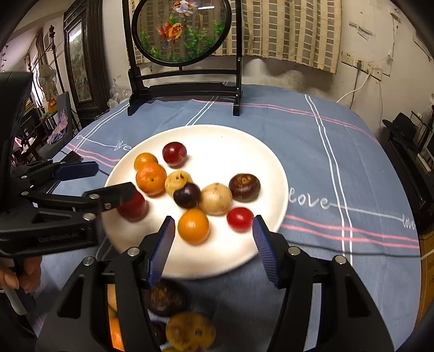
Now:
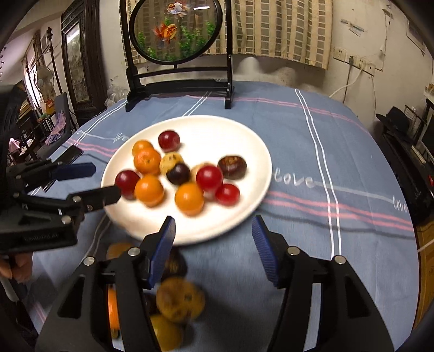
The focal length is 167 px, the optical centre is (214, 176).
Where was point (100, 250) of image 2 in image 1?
hidden
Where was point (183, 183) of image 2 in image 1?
[192, 207]
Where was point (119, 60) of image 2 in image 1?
[122, 58]
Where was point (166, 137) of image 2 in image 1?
[171, 149]
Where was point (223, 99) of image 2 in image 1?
[231, 104]
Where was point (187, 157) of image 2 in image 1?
[194, 173]
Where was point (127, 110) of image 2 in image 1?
[129, 114]
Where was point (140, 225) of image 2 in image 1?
hidden
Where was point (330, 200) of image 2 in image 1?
[344, 222]
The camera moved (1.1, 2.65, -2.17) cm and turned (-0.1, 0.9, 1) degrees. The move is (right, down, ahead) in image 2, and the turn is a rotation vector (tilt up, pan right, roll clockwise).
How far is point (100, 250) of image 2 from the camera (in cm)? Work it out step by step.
Same point in image 1: hidden, so can't triangulate
Depth by eye ~ 16.9 cm
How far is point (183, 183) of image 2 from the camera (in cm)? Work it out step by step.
Same point in image 1: (192, 207)
Lens distortion: small
With the camera's turn undone = (192, 207) rotated by (0.1, -0.9, -1) degrees = (190, 207)
Parallax in y = 207 - 183 = 24 px
Pixels from centre = 207 - 176 = 31 px
Depth = (focal length * move down - pixels from centre * move ahead) / parallax = (167 * 2.65 - 31 * (-2.17)) / 24 = (442.55 - (-67.27)) / 24 = 509.82 / 24 = 21.2 cm
